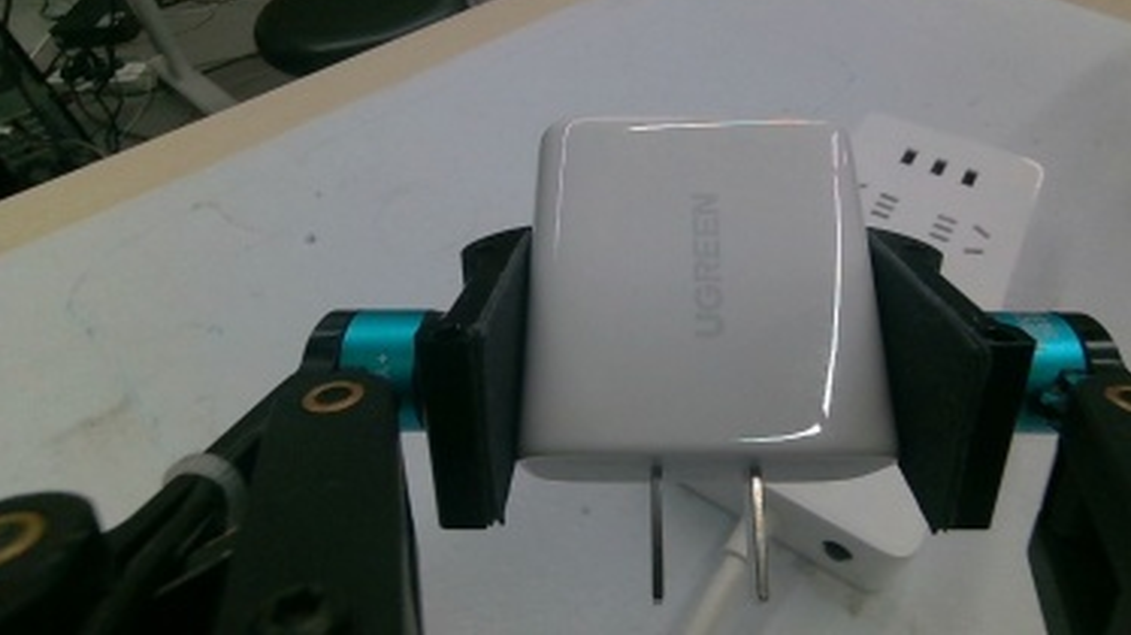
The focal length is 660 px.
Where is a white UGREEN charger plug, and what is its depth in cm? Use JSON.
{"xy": [709, 355], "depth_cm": 9.0}
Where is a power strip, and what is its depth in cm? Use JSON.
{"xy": [948, 188], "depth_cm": 29.3}
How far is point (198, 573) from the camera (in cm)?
6.1
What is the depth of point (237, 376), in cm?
25.8
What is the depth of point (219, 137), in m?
0.38
